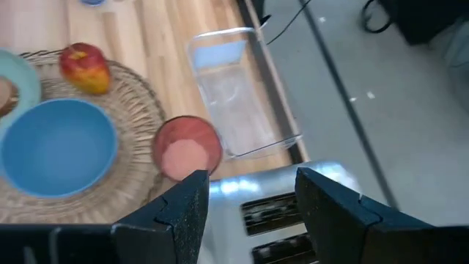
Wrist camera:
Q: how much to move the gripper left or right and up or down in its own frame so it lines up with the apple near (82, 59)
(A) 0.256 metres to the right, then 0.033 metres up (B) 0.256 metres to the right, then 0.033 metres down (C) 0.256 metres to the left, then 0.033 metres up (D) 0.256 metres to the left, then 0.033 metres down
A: C
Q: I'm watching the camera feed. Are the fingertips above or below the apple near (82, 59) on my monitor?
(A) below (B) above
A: A
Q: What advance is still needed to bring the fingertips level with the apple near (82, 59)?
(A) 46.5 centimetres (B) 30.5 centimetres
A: B
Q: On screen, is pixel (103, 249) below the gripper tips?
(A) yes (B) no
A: A
